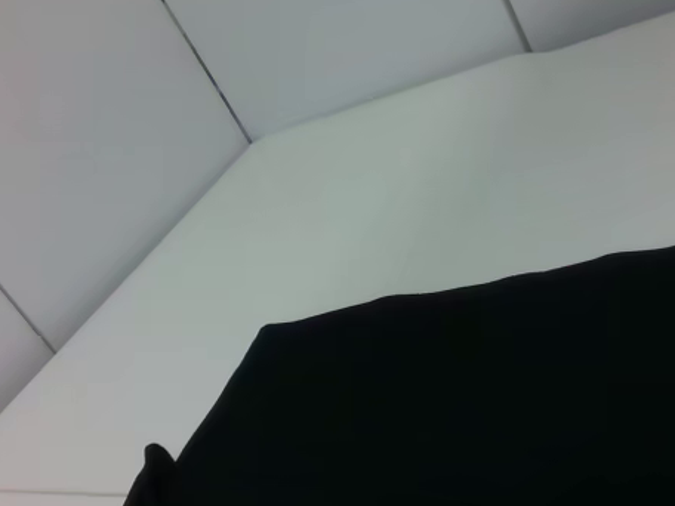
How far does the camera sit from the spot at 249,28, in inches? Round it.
approximately 41 in
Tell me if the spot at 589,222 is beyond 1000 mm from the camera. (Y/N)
N
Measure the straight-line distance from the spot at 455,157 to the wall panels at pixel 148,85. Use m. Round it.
approximately 0.43 m
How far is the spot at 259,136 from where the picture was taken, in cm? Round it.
approximately 116 cm
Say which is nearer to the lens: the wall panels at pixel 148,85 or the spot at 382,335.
the spot at 382,335
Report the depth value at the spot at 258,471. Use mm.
approximately 564 mm
